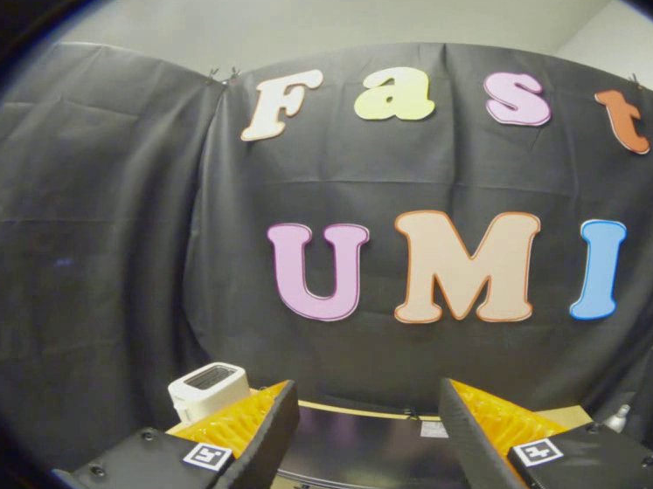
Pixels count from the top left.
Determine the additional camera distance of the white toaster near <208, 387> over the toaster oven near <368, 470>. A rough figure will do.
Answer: by 12 inches
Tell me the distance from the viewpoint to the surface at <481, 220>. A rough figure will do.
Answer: It's about 25 inches away.
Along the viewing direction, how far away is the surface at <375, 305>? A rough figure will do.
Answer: Looks like 29 inches.
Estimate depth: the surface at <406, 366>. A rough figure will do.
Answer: Roughly 27 inches.
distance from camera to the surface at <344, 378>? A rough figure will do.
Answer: I'd say 30 inches.
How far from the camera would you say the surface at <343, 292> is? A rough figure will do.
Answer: 30 inches from the camera.
